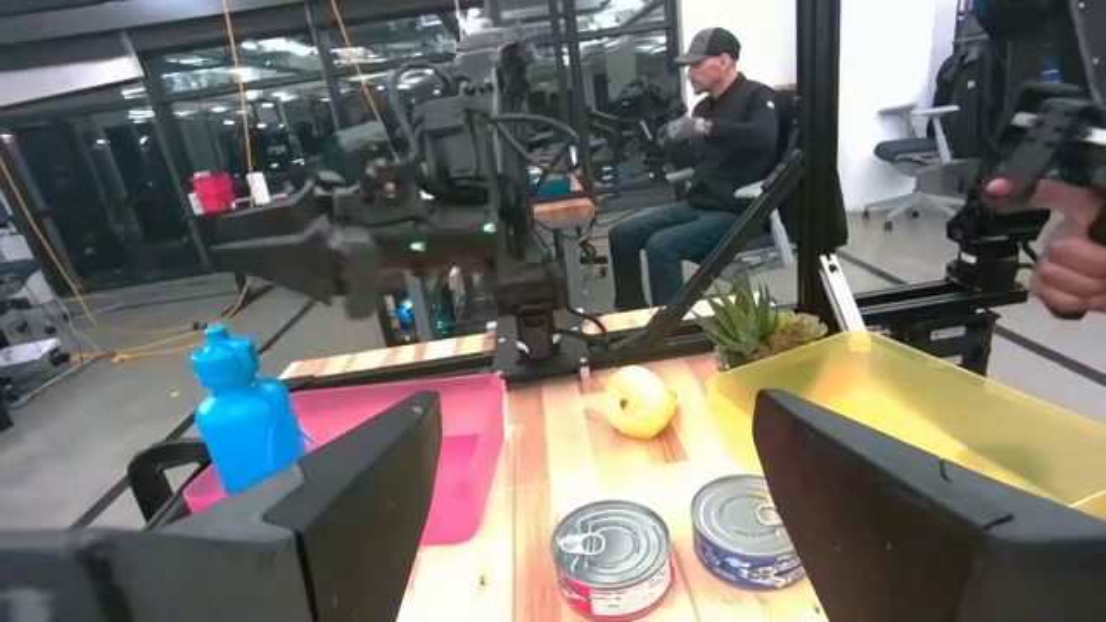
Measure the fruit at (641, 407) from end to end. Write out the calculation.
Real span ≈ 7.2 cm
Endpoints: (611, 377), (662, 428)
Span in the image = √((662 − 611)² + (428 − 377)²) = 72 px
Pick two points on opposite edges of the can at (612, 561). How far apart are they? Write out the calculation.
Real span ≈ 7.9 cm
Endpoints: (553, 561), (669, 561)
Span in the image = 669 − 553 = 116 px
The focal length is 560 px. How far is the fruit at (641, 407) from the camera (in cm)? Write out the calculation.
Distance from the camera = focal length × real span / span in the image = 560 × 7.2 / 72 = 56.0 cm
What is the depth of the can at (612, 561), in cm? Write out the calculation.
Distance from the camera = focal length × real span / span in the image = 560 × 7.9 / 116 = 38.1 cm
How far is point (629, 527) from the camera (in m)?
0.407
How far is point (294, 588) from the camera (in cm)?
5.6
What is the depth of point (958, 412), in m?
0.465
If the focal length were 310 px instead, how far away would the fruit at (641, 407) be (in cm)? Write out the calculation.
Distance from the camera = focal length × real span / span in the image = 310 × 7.2 / 72 = 31.0 cm
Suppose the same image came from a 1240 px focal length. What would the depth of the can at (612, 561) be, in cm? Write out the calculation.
Distance from the camera = focal length × real span / span in the image = 1240 × 7.9 / 116 = 84.4 cm
